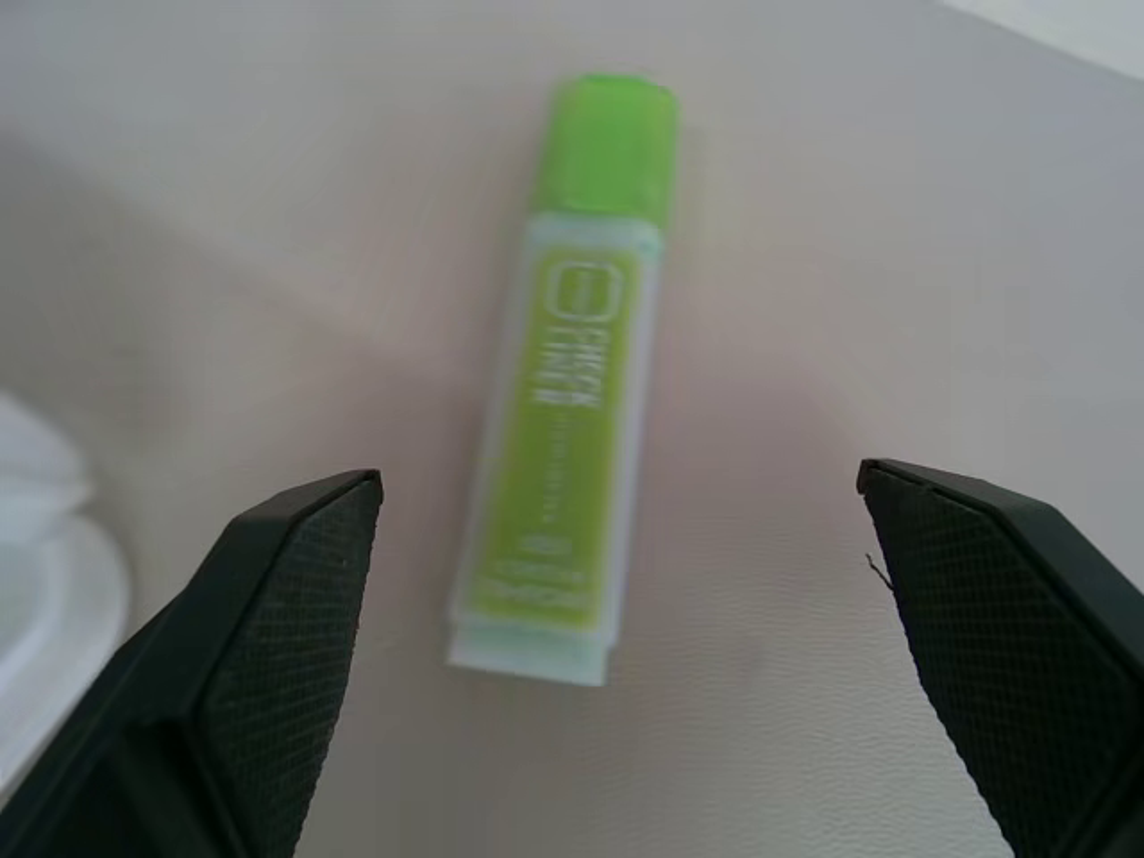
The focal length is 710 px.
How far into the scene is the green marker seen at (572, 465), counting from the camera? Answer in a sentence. The distance from the camera to the green marker seen at (572, 465) is 11.4cm.
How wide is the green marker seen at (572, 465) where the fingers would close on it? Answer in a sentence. To fit around the green marker seen at (572, 465), the fingers should spread 2.4cm.
